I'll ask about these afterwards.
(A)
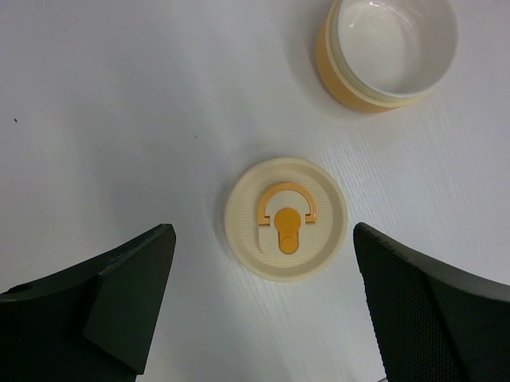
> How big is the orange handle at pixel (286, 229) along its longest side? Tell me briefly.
Around 4 cm, longest side.
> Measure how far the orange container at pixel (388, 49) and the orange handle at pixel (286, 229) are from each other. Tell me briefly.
It comes to 20 cm.
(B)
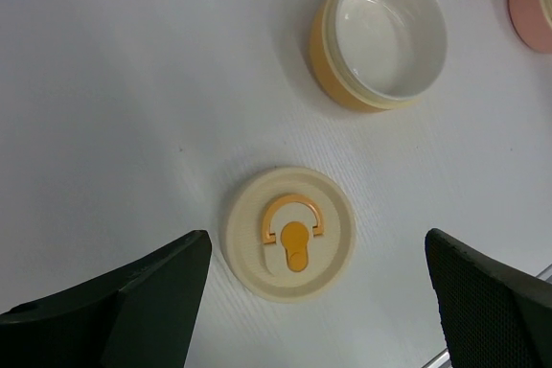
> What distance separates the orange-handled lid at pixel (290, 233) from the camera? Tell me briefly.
I'd estimate 31 cm.
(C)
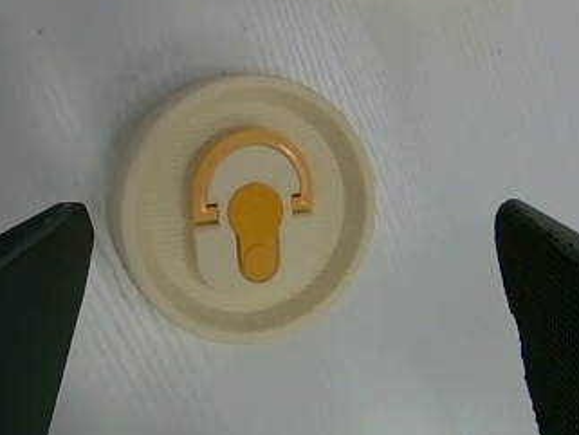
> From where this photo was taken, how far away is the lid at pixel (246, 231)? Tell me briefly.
Estimated at 30 cm.
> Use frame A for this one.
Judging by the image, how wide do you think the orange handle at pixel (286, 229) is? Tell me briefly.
Looks like 2 cm.
